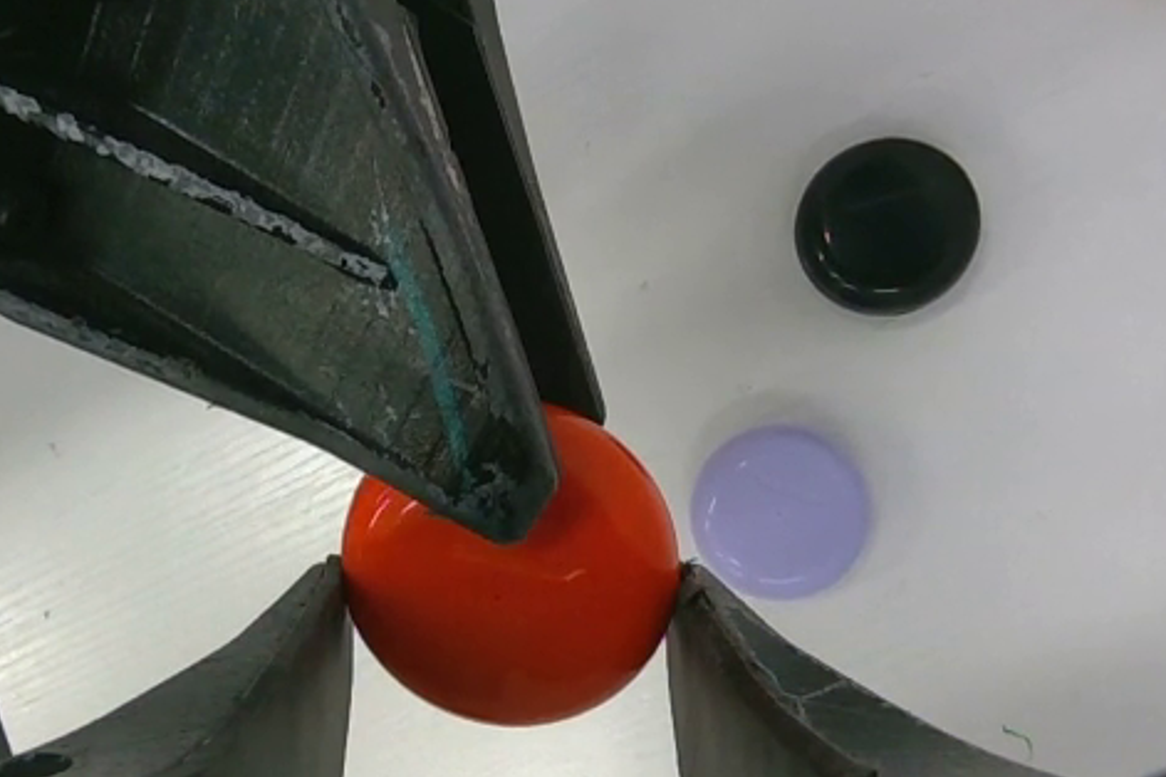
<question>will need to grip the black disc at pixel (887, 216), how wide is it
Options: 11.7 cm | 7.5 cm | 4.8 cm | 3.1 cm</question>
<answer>4.8 cm</answer>
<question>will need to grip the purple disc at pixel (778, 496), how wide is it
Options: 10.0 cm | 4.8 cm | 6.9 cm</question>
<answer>4.8 cm</answer>
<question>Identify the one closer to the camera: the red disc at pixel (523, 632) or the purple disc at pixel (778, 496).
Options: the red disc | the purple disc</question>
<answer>the red disc</answer>
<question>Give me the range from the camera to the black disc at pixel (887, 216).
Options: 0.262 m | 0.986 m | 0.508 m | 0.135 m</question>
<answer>0.262 m</answer>
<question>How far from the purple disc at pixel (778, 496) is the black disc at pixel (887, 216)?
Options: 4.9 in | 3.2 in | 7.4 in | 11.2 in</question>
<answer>3.2 in</answer>
